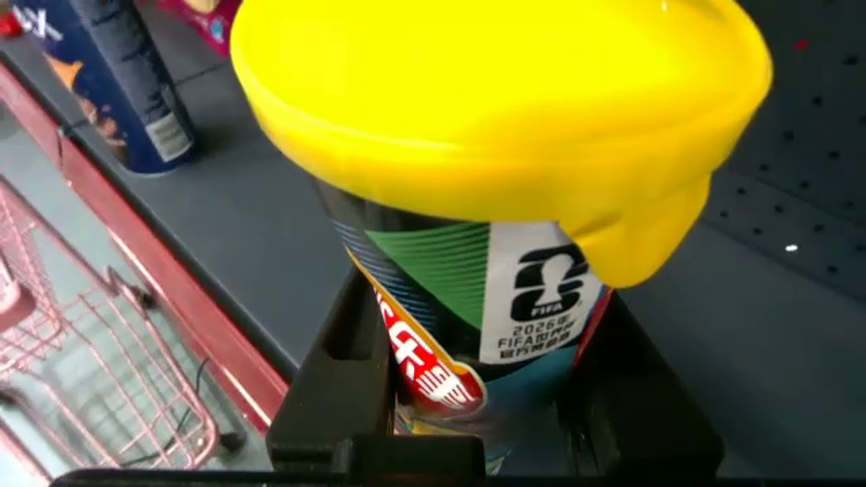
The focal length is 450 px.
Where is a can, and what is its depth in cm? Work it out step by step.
Position in the image: (91, 35)
Edges: (76, 97), (153, 43)
Span in the image = √((153 − 76)² + (97 − 43)²) = 94 px
Real span ≈ 6.1 cm
Distance = focal length × real span / span in the image = 450 × 6.1 / 94 = 29.2 cm
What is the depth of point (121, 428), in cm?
113.8
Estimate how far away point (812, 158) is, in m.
0.28
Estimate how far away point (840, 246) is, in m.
0.29
